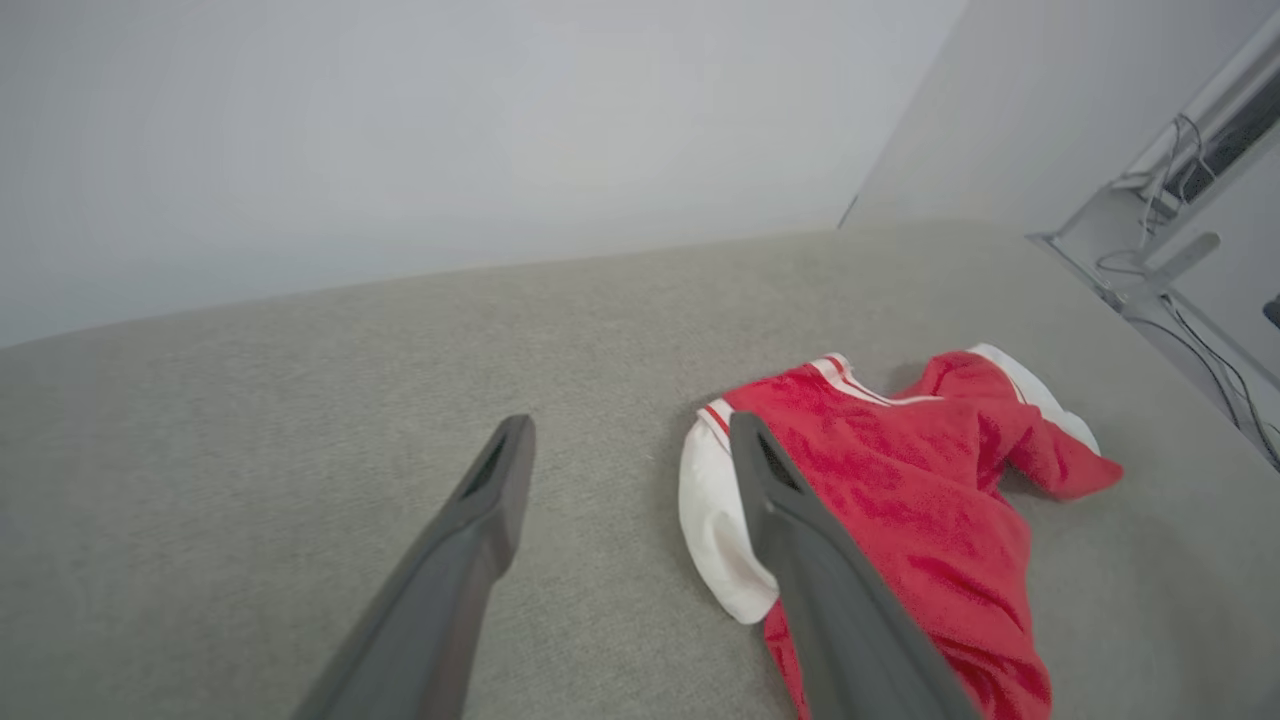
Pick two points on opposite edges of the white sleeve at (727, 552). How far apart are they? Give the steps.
Physical span ≈ 9.2 cm
Edges: (686, 437), (753, 623)
Apparent span = √((753 − 686)² + (623 − 437)²) = 198 px
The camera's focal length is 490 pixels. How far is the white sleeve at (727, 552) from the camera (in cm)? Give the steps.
Depth = focal length × physical span / apparent span = 490 × 9.2 / 198 = 22.8 cm
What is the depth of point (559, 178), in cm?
49.4
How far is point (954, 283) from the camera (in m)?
0.45
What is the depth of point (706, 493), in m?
0.23
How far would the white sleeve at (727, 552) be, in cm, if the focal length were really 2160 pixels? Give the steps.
Depth = focal length × physical span / apparent span = 2160 × 9.2 / 198 = 100.4 cm
